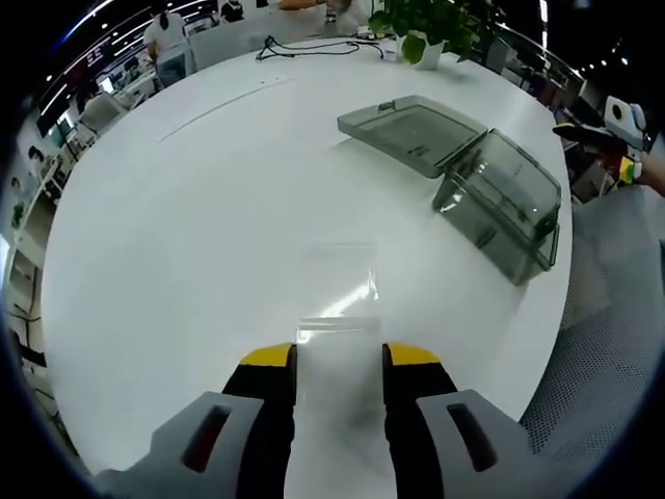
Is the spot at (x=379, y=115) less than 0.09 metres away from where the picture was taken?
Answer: Nope
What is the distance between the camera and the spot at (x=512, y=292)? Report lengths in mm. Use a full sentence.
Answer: Seen from the camera, the spot at (x=512, y=292) lies at a depth of 141 millimetres.
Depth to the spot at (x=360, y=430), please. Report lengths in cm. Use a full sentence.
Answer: The camera sees the spot at (x=360, y=430) at a depth of 9.7 centimetres.
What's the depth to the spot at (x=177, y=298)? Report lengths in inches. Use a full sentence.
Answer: The distance between the lens and the spot at (x=177, y=298) is 5.2 inches.
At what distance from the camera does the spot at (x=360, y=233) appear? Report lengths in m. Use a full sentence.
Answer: Relative to the camera, the spot at (x=360, y=233) sits at a depth of 0.163 metres.
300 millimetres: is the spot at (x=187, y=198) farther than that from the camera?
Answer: Nope
